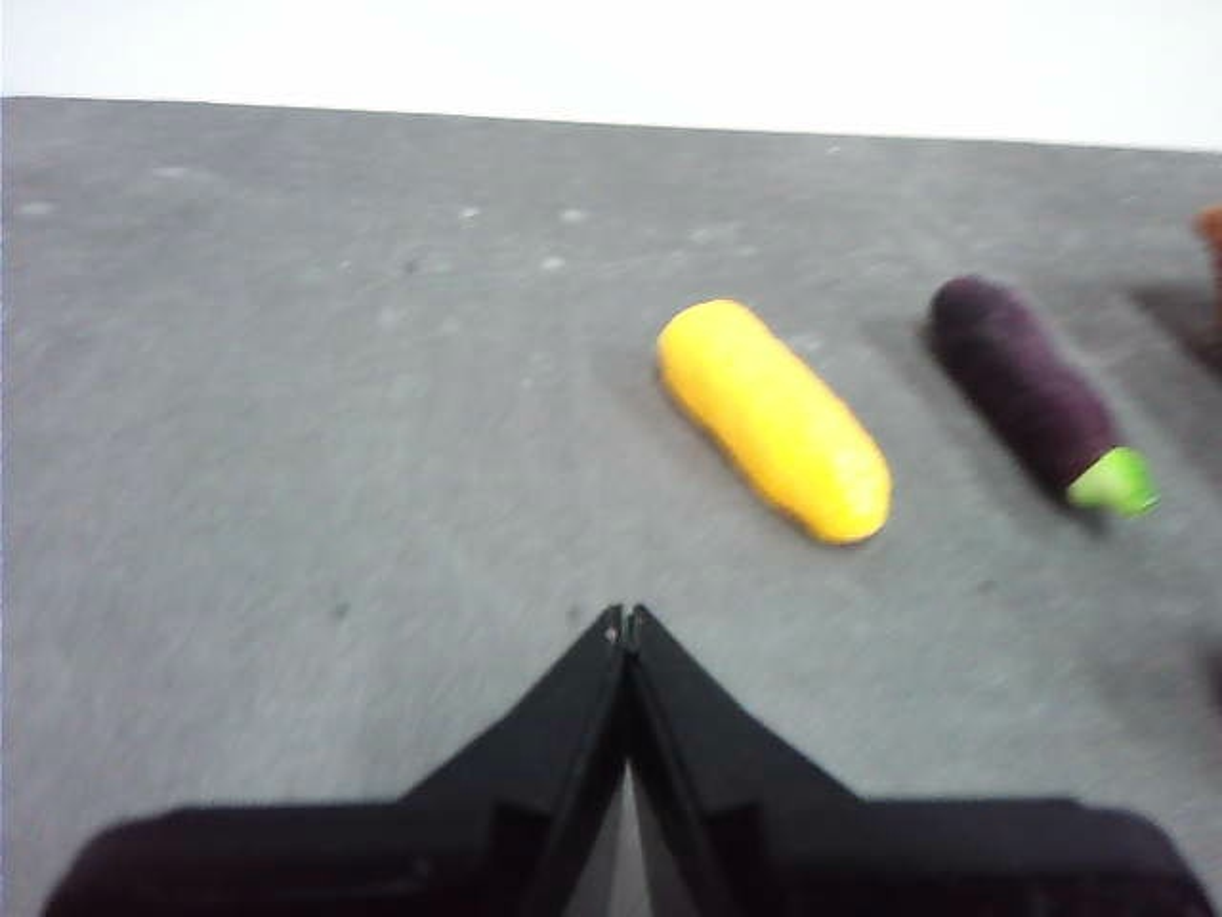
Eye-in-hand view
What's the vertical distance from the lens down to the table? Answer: 20.8 cm
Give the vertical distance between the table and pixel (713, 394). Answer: 2.2 cm
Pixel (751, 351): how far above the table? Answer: 3.6 cm
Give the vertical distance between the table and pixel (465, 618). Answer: 0.0 cm
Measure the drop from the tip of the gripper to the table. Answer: 10.6 cm
